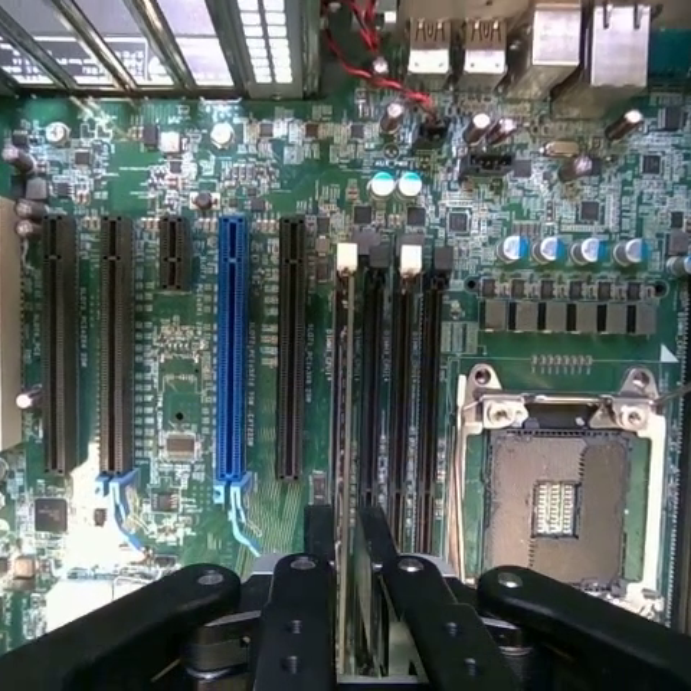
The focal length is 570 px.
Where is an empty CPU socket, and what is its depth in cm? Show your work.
Position in the image: (556, 498)
Opposite edges: (491, 503), (625, 509)
Size in the image = √((625 − 491)² + (509 − 503)²) = 134 px
Physical size ≈ 4.8 cm
Depth = focal length × physical size ÷ size in the image = 570 × 4.8 ÷ 134 = 20.4 cm
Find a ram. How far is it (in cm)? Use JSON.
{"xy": [343, 434], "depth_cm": 20.2}
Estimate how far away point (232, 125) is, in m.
0.198
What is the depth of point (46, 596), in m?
0.208
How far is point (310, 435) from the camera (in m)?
0.203
